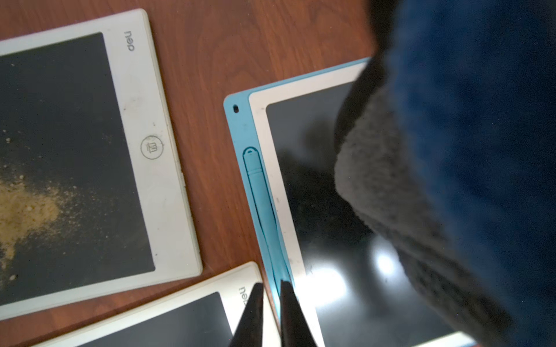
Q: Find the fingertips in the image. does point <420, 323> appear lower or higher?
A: Lower
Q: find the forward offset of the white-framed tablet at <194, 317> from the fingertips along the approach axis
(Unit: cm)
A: 1.2 cm
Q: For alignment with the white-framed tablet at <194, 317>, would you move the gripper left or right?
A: Left
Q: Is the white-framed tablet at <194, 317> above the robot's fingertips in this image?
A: No
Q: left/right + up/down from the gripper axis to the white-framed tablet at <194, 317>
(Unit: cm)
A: 5.1 cm to the left, then 4.2 cm down
